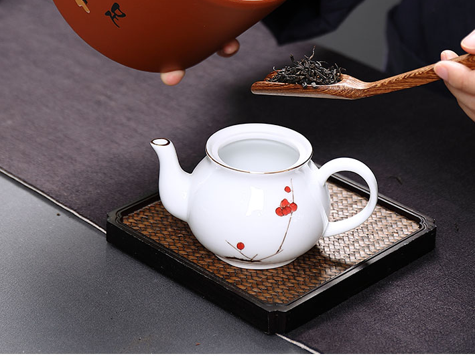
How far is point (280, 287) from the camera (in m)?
1.564
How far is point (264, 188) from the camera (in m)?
1.537
